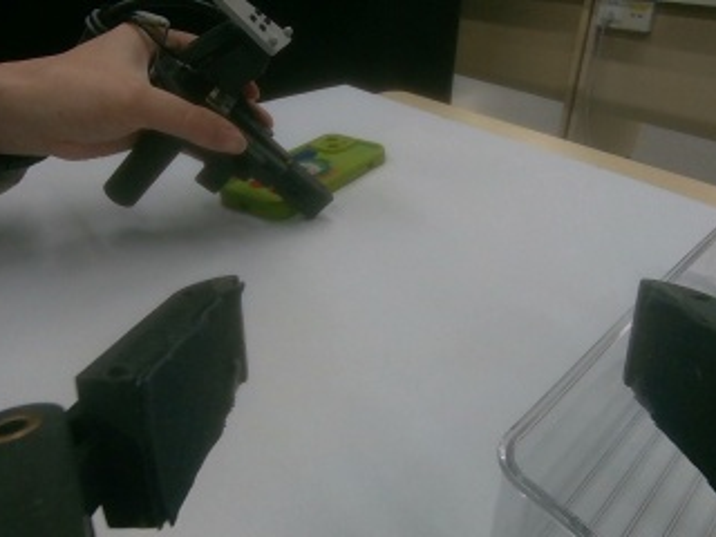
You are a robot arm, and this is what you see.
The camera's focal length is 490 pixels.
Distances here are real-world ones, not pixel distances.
Input: Report the point-to-point distance between the point at 491,323 and the point at 41,289.
Output: ~27.3 cm.
Input: How far are the point at 126,321 and the point at 573,258 from each other?
Output: ~28.2 cm.
Input: Check if the point at 448,213 is closer to camera than the point at 627,303.
Output: No.
Input: What's the camera depth reading for the point at 497,171?
Output: ~44.2 cm.
Input: I want to know how far the point at 491,323 is from the camera.
Output: ~27.0 cm.
Input: How much is the distance from the point at 448,213 to the point at 497,171?
Output: ~9.9 cm.
